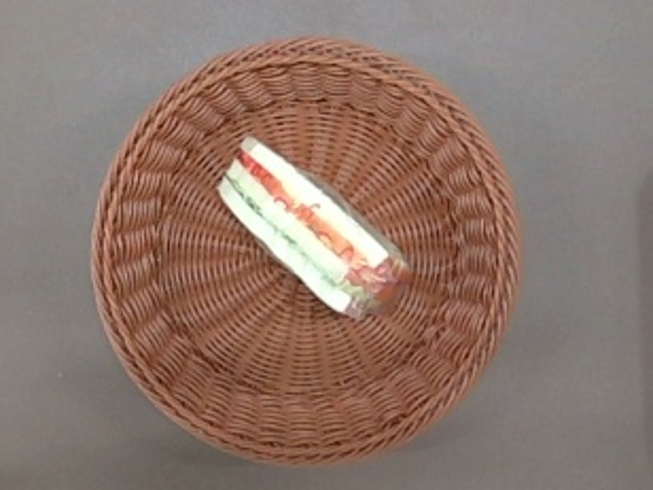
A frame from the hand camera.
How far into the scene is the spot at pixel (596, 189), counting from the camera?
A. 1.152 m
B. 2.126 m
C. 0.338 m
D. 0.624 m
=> D. 0.624 m
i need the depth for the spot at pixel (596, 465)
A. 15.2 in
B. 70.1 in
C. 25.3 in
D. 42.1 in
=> C. 25.3 in
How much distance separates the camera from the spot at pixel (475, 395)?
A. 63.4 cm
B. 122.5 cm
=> A. 63.4 cm
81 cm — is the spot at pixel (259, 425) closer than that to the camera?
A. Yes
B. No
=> A. Yes
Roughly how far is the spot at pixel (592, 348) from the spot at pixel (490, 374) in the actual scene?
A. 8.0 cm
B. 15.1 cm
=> A. 8.0 cm
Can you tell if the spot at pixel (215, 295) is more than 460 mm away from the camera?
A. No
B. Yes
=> B. Yes
